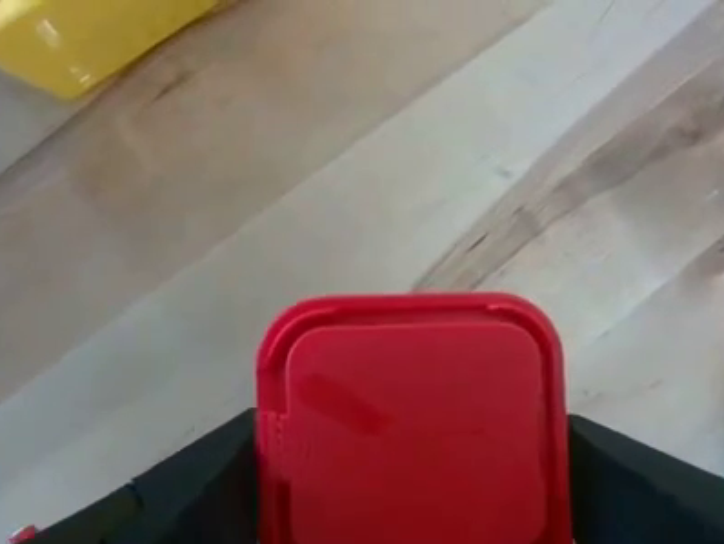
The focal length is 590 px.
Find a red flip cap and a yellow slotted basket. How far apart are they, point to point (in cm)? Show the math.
Red flip cap: pixel (417, 535), depth ≈ 8.5 cm
Yellow slotted basket: pixel (60, 42), depth ≈ 13.1 cm
Gap across the image ≈ 12.1 cm
Depth gap = 13.1 − 8.5 = 4.6 cm
Total distance = √(gap across the image² + depth gap²) = √(12.1² + 4.6²) = 12.9 cm
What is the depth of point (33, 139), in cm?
16.3
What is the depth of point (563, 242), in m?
0.17
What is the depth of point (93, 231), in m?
0.16
